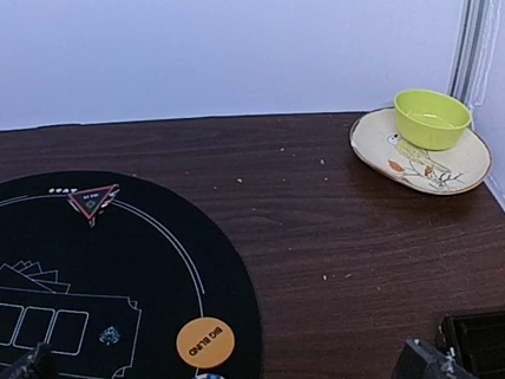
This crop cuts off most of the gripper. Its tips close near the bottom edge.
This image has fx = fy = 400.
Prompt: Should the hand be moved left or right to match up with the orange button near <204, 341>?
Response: left

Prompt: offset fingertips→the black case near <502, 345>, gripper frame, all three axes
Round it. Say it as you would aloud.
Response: twenty-three centimetres right, then sixteen centimetres down, then eleven centimetres forward

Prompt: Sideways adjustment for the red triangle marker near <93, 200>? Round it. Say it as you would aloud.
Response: sixteen centimetres left

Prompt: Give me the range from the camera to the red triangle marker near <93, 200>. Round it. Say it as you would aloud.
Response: forty-seven centimetres

